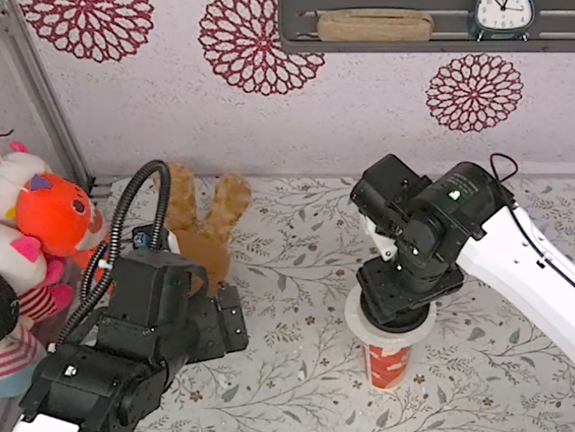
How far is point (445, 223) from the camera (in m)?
0.57
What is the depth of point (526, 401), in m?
0.95
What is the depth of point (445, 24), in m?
0.94
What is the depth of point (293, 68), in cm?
110.6
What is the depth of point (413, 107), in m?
1.17
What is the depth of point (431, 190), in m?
0.58
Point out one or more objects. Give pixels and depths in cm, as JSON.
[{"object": "red white paper cup", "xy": [388, 369], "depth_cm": 89.9}, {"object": "orange red plush toy", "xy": [42, 206], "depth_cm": 88.4}, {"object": "pink white pig plush", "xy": [36, 279], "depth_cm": 88.7}, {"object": "brown teddy bear", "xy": [205, 230], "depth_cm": 105.4}, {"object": "teal alarm clock", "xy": [502, 4], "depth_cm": 91.5}]
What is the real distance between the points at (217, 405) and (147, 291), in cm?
46.5
